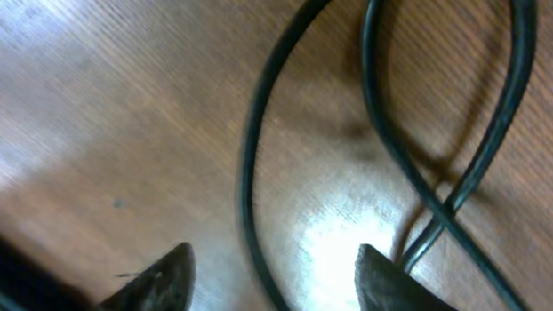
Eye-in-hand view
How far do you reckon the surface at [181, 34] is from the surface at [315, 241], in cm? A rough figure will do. 11 centimetres
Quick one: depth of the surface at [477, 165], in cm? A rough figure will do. 11 centimetres
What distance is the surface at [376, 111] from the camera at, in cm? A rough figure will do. 11 centimetres
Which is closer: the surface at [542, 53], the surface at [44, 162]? the surface at [542, 53]
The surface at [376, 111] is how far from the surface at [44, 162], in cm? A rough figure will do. 17 centimetres
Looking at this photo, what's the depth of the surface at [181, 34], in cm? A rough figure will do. 12 centimetres
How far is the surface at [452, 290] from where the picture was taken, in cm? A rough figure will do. 14 centimetres
